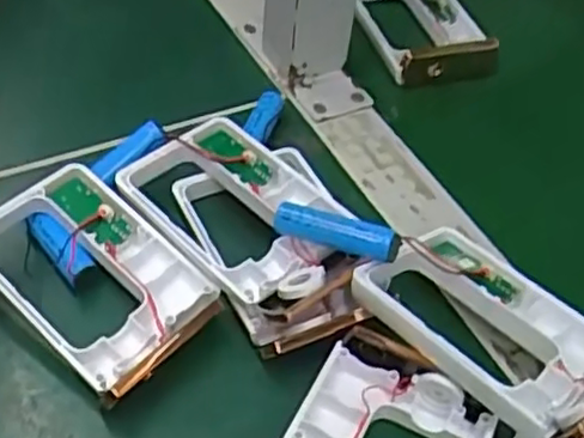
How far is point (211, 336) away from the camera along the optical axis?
0.33m

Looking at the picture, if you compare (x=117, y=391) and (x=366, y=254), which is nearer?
(x=117, y=391)

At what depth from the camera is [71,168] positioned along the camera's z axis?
0.35 metres

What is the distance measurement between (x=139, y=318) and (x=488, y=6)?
0.52m

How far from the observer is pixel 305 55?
0.44 m

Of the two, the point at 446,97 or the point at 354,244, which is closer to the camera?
the point at 354,244

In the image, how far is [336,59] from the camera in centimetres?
45.3

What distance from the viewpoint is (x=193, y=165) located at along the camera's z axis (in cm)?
37.3

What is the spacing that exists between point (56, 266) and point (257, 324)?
90 millimetres

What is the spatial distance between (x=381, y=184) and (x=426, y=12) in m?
0.18

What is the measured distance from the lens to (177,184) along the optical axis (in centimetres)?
36.5

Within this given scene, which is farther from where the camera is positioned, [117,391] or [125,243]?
[125,243]

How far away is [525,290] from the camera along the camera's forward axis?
0.33 meters

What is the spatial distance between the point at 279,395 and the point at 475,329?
0.09 meters

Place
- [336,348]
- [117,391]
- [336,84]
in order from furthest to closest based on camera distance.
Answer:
[336,84]
[336,348]
[117,391]

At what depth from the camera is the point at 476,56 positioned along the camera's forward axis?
46.3 cm

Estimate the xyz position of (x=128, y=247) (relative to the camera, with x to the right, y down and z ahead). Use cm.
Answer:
(-7.3, 1.3, 34.3)

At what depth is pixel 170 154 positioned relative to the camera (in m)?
0.37

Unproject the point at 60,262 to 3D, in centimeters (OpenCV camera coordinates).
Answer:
(-9.9, 1.9, 32.7)

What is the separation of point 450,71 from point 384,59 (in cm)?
4.1

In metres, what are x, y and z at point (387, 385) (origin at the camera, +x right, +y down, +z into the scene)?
(0.038, 0.067, 0.313)

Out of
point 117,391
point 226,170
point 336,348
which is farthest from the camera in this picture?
point 226,170

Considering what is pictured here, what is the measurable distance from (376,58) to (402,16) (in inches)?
3.75
